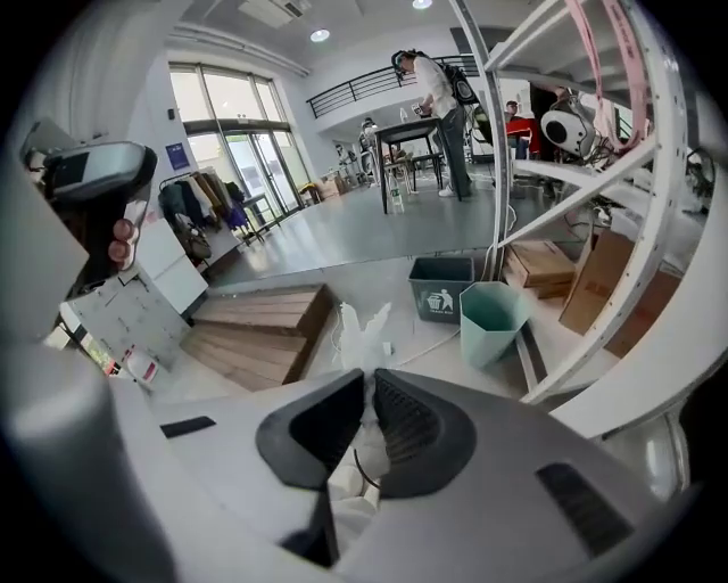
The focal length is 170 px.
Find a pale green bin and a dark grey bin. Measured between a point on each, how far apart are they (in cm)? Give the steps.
Pale green bin: pixel (494, 310), depth ≈ 56.8 cm
Dark grey bin: pixel (433, 301), depth ≈ 72.5 cm
Offset across the image ≈ 19.5 cm
Depth offset = 72.5 − 56.8 = 15.7 cm
Distance = √(offset across the image² + depth offset²) = √(19.5² + 15.7²) = 25.0 cm
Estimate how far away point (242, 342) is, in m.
0.989
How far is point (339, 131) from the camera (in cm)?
477.1
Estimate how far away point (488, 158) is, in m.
3.619
